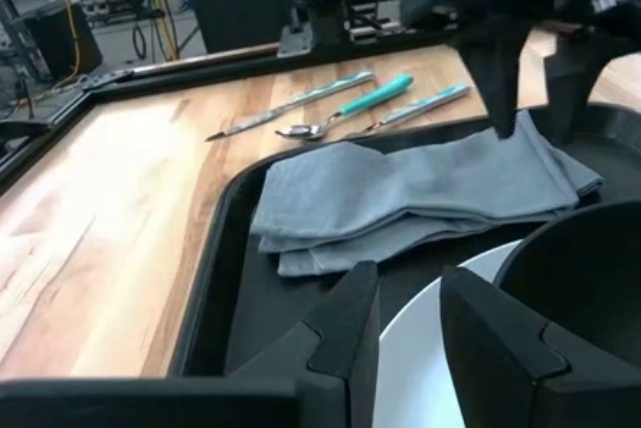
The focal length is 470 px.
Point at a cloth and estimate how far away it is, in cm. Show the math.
Pixel: (405, 196)
Edges: (251, 228), (565, 153)
Span in pixels = √((565 − 251)² + (228 − 153)²) = 323 px
Physical span ≈ 24.1 cm
Distance from the camera = focal length × physical span ÷ span in pixels = 470 × 24.1 ÷ 323 = 35.1 cm
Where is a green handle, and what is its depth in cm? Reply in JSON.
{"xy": [375, 95], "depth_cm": 54.2}
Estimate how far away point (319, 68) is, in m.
0.69
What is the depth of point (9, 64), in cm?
340.4
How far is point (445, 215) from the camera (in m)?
0.32
